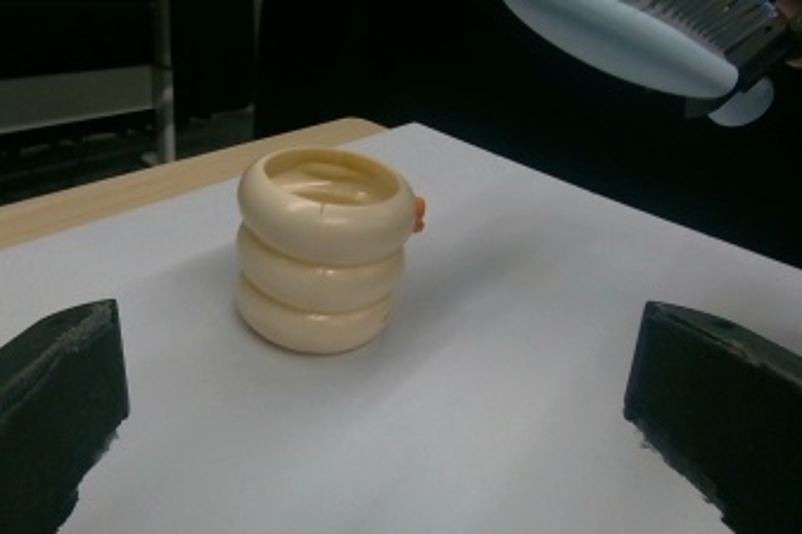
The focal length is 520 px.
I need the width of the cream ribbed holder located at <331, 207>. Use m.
approximately 0.093 m

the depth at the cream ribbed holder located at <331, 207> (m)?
approximately 0.262 m

